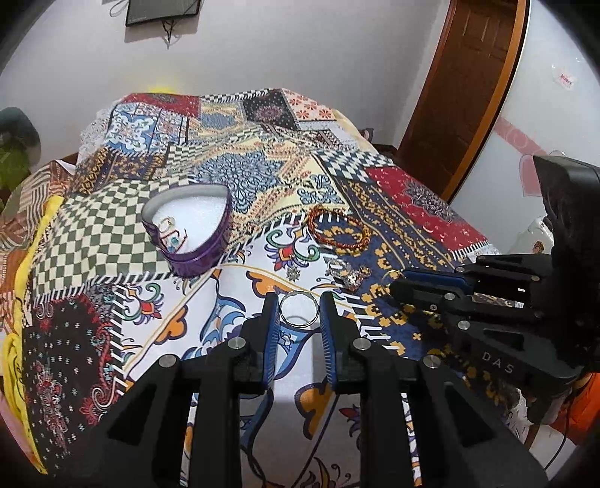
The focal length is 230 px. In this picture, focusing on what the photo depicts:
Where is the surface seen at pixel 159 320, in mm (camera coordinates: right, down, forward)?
(-116, 64, 156)

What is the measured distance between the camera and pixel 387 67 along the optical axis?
4.500ft

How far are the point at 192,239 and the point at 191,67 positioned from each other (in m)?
1.308

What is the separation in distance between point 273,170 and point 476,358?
0.981ft

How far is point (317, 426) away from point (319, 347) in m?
0.052

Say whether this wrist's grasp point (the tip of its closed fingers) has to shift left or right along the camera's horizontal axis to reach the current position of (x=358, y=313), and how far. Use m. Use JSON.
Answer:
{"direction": "right", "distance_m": 0.041}

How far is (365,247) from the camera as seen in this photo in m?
0.205

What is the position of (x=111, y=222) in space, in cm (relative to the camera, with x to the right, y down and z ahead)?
(-22.7, -2.4, 20.8)

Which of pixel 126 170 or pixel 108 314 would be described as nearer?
pixel 108 314

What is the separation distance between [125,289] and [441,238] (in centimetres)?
35.0

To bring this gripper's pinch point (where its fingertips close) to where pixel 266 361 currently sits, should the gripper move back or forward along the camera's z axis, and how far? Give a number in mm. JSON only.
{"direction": "back", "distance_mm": 56}

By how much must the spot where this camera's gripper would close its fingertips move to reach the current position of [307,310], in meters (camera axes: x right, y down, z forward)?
(0.005, 0.012, 0.023)

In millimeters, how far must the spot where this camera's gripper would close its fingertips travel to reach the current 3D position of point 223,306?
64

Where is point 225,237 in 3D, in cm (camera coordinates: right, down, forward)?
(-7.4, -0.5, 21.8)

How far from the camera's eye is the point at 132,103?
388mm

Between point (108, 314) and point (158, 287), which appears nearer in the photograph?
point (108, 314)

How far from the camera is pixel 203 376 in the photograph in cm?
6.0

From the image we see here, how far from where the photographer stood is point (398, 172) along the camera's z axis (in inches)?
14.75

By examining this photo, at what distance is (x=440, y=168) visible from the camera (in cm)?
160.3

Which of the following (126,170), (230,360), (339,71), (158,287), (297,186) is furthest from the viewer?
(339,71)

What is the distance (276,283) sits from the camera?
6.56 inches

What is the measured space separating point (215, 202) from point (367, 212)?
0.170 m

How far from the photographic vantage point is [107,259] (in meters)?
0.177

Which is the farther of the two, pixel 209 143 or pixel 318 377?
pixel 209 143

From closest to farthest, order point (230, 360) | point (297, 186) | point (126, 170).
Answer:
point (230, 360), point (297, 186), point (126, 170)

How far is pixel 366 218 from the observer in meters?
0.250

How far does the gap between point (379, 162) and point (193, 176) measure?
31.9cm
